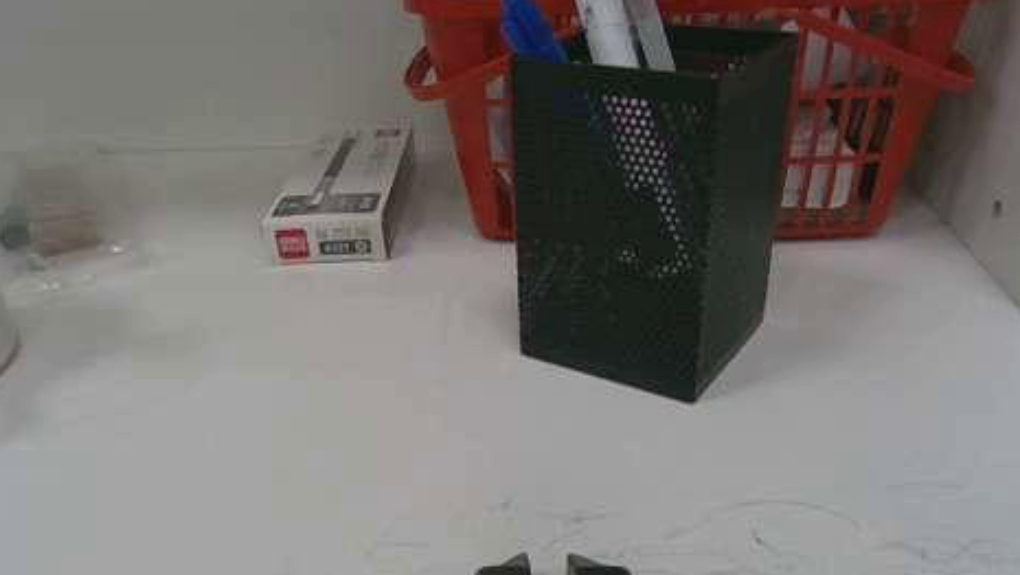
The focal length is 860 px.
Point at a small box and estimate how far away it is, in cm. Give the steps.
Position in the image: (334, 213)
Edge pixels: (279, 196), (400, 196)
Apparent size = 400 - 279 = 121 px
True size ≈ 6.0 cm
Depth = focal length × true size / apparent size = 860 × 6.0 / 121 = 42.6 cm
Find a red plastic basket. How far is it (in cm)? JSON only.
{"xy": [876, 5], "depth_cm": 33.5}
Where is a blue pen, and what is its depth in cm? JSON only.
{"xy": [529, 34], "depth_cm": 26.5}
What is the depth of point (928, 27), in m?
0.341
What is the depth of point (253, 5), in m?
0.520
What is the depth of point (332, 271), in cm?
40.1
